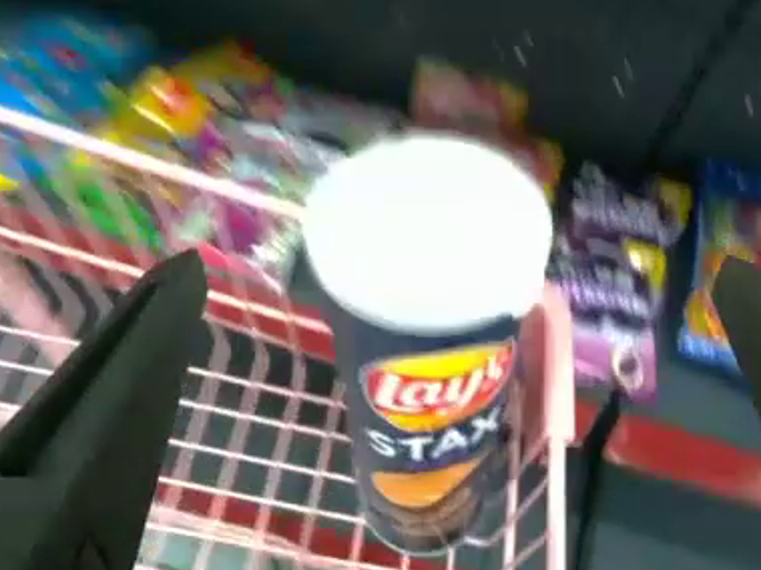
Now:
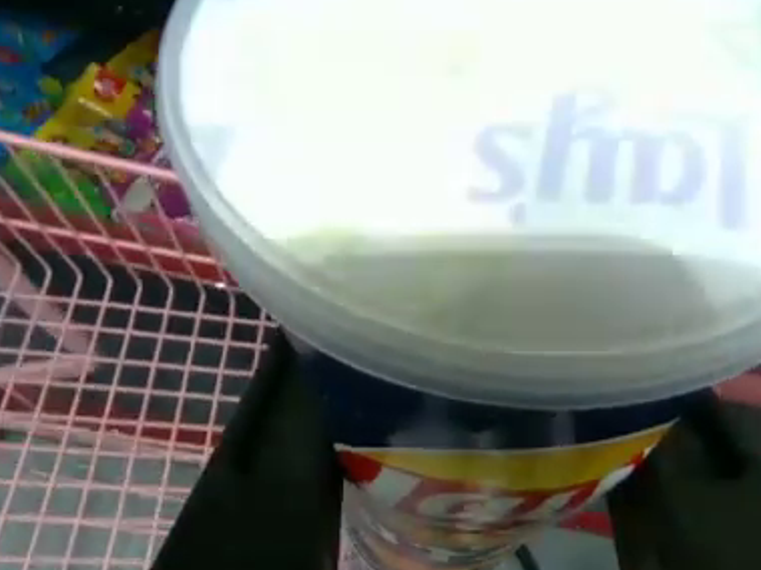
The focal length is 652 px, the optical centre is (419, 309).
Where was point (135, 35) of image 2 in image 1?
[207, 42]
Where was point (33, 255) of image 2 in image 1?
[59, 279]
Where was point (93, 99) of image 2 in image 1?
[153, 109]
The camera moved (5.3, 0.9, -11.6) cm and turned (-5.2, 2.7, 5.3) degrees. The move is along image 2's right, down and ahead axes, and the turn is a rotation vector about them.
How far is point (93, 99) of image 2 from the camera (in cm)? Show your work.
In image 1: (153, 109)
Lens distortion: small
Corrected for the turn = (153, 109) rotated by (5.2, -2.7, -5.3) degrees = (86, 66)
Parallax in y = 66 − 99 = -33 px
Pixels from centre = 66 − 309 = -243 px
Depth = (focal length × move down − pixels from centre × move ahead) ÷ parallax = (652 × 0.9 − (-243) × (-11.6)) ÷ (-33) = (586.8 − 2818.8) ÷ (-33) = -2232 ÷ (-33) = 67.6 cm
